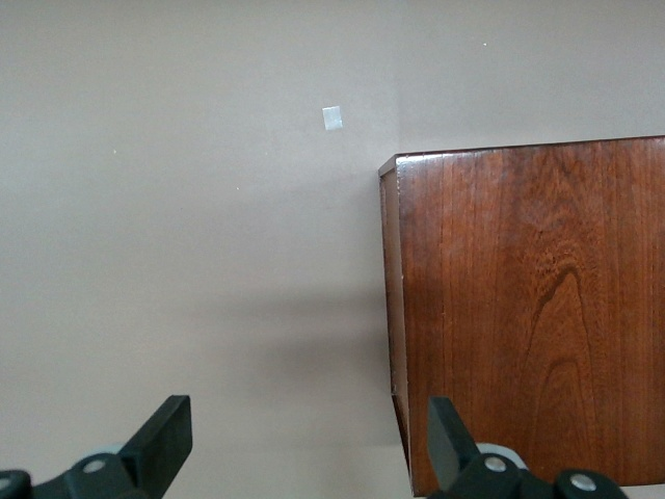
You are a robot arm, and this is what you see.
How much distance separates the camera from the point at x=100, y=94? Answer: 561 mm
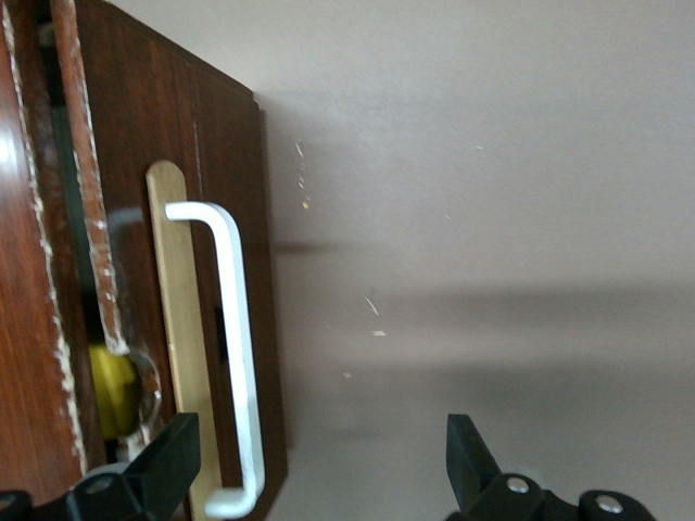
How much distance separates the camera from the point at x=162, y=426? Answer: 190 mm
